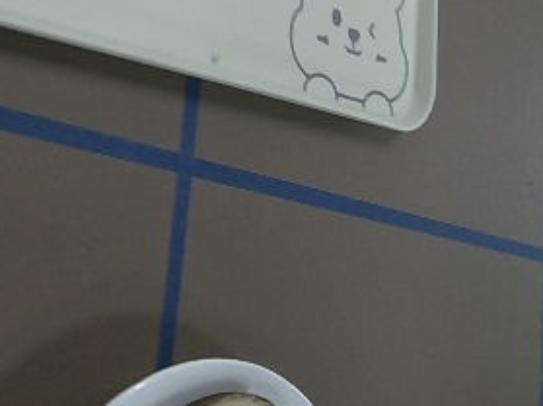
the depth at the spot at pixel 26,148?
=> The depth is 363 millimeters.
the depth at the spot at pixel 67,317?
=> The depth is 381 millimeters.
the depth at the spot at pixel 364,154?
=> The depth is 559 millimeters.
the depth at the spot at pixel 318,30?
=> The depth is 519 millimeters.
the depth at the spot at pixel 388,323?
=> The depth is 575 millimeters.
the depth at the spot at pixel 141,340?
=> The depth is 412 millimeters.
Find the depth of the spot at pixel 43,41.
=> 369 millimeters, roughly.
